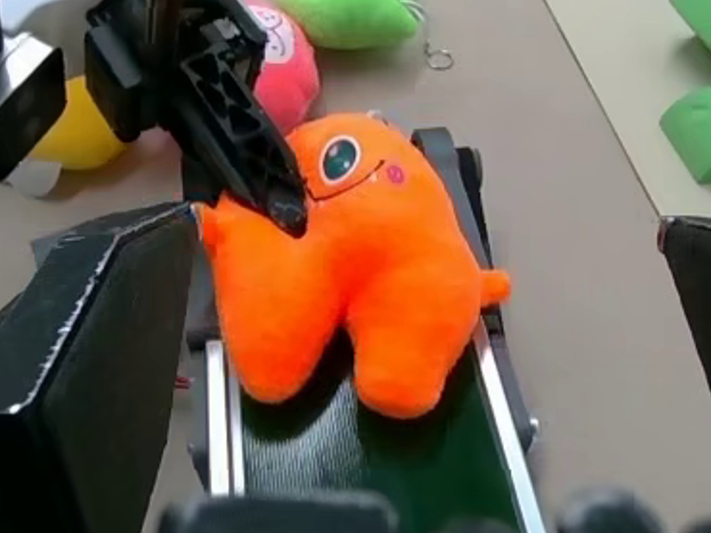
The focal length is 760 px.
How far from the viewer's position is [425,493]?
0.23 meters

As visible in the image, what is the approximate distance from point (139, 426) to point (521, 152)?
13.88 inches

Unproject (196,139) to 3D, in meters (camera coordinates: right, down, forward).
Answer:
(-0.056, -0.045, 0.271)

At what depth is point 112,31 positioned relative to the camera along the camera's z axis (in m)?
0.26

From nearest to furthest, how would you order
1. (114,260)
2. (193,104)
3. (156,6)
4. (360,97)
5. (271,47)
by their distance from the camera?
(114,260) → (156,6) → (193,104) → (271,47) → (360,97)

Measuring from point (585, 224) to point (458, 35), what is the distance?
15.8 cm

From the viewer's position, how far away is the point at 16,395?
60 millimetres

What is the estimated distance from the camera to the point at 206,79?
0.871ft

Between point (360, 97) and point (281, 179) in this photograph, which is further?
point (360, 97)

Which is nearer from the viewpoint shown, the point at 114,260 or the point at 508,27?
the point at 114,260

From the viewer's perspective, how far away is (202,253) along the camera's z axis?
280mm

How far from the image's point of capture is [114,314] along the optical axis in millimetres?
73

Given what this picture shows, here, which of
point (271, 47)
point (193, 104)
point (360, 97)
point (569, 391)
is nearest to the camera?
point (193, 104)

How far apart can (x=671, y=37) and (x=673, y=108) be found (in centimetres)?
8.8

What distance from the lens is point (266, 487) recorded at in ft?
0.76

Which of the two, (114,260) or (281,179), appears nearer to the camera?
(114,260)

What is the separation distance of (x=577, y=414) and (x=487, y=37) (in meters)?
0.25

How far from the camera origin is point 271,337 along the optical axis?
240 millimetres

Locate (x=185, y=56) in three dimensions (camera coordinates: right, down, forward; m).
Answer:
(-0.059, -0.073, 0.264)

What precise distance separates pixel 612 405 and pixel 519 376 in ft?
0.13

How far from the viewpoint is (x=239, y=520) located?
50 mm

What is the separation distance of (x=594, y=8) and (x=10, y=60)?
37.8 cm

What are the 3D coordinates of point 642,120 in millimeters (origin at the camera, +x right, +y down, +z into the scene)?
(162, -83, 422)
